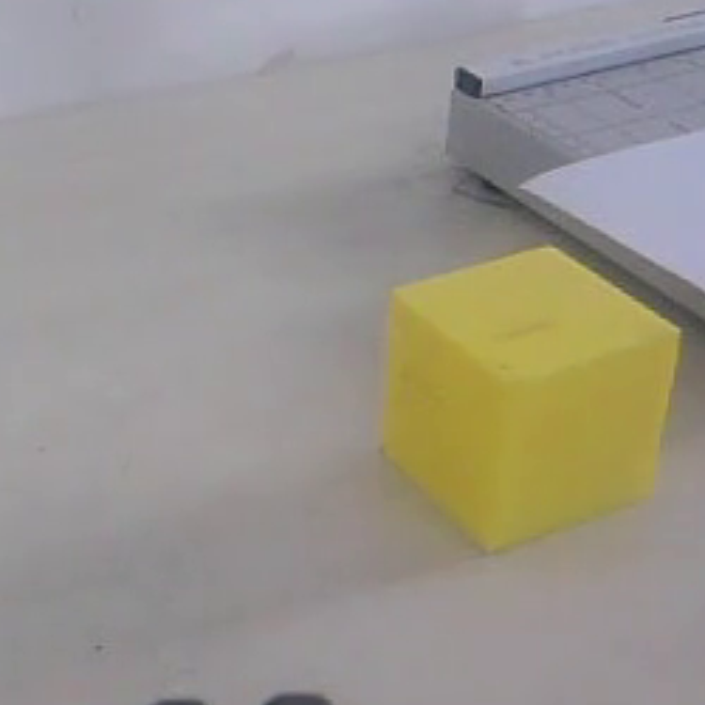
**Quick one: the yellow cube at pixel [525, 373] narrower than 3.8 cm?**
No.

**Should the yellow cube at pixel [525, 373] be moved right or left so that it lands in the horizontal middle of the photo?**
left

